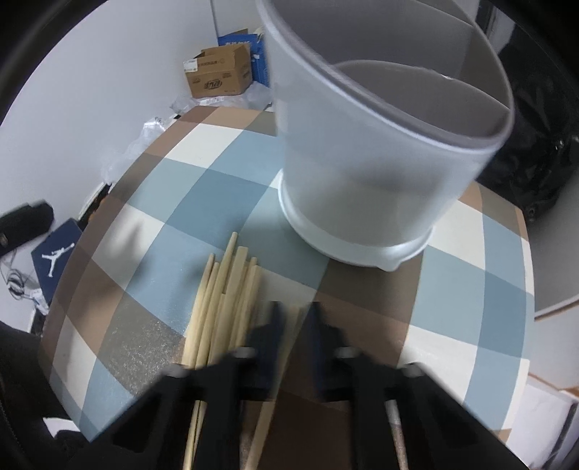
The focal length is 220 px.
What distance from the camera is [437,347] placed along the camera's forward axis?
0.341ft

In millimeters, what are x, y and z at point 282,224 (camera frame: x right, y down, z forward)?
(-9, -17, 142)

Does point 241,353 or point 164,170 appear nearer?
point 241,353

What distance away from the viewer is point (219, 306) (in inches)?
4.58

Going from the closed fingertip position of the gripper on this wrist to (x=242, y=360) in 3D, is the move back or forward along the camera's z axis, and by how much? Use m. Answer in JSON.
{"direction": "back", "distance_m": 0.057}

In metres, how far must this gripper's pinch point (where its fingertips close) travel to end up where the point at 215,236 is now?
0.071

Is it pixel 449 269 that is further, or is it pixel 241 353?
pixel 449 269

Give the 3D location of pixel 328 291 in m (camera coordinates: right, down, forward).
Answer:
(0.018, 0.023, 0.123)

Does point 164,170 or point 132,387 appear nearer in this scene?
point 132,387

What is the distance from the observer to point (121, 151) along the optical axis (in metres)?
0.632

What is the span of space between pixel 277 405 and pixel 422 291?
0.351ft

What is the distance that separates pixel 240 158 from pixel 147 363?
0.168 metres

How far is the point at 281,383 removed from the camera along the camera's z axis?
0.100 m

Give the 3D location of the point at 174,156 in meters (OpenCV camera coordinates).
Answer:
(-0.116, -0.090, 0.175)

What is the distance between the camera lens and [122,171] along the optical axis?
560 millimetres

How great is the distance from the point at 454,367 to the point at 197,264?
17.5 centimetres

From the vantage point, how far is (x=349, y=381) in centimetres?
6.4

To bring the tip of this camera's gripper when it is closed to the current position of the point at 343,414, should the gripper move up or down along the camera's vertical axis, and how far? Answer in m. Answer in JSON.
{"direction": "down", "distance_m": 0.050}

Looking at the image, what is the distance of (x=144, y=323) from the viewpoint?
4.39 inches

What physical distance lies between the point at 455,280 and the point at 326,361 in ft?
0.364

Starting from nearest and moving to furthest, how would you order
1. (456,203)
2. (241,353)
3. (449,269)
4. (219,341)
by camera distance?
1. (241,353)
2. (219,341)
3. (449,269)
4. (456,203)

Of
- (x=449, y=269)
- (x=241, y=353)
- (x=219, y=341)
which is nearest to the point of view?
(x=241, y=353)

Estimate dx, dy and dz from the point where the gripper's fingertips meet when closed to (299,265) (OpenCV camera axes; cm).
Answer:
(0.1, -2.8, 0.0)

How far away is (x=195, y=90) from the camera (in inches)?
28.67

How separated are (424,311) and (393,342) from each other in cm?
2.8

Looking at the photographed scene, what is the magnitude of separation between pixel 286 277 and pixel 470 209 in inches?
6.62

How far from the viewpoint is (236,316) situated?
11.4cm
